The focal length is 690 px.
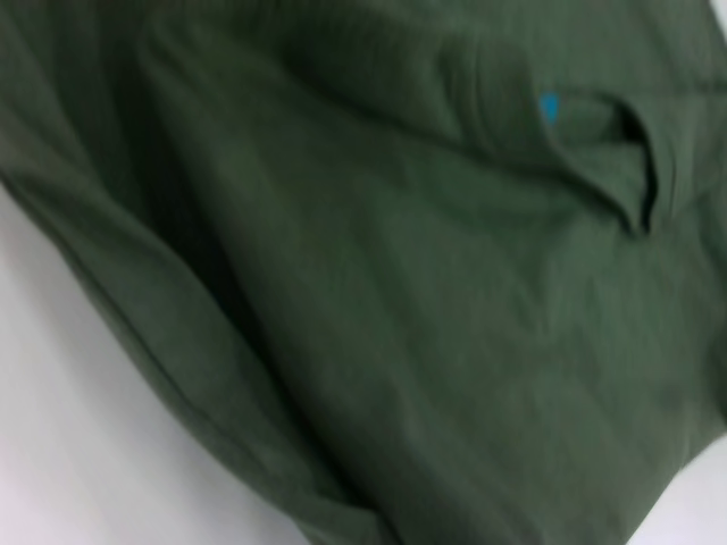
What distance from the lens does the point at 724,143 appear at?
0.431 m

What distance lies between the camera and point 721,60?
0.467 meters

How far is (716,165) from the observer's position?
0.421m

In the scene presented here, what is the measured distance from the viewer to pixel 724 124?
0.439m
